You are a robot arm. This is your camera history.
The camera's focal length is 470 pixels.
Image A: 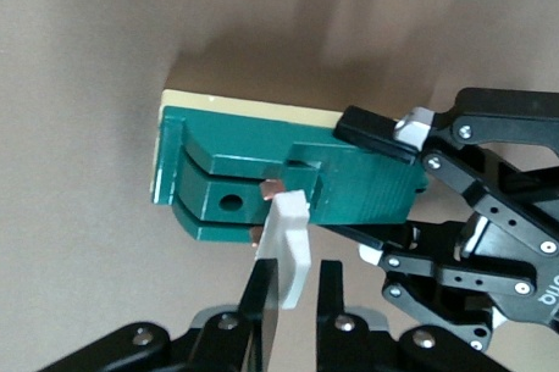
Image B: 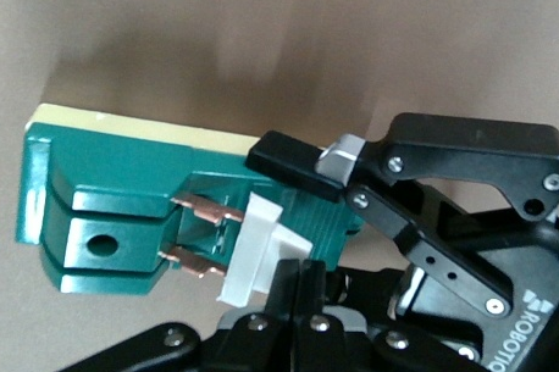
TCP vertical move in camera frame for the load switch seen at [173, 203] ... Up.
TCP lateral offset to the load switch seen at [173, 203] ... 3.7 cm left.
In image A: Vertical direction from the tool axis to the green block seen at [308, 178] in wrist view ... Up.
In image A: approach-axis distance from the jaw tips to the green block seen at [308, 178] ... 2.1 cm.
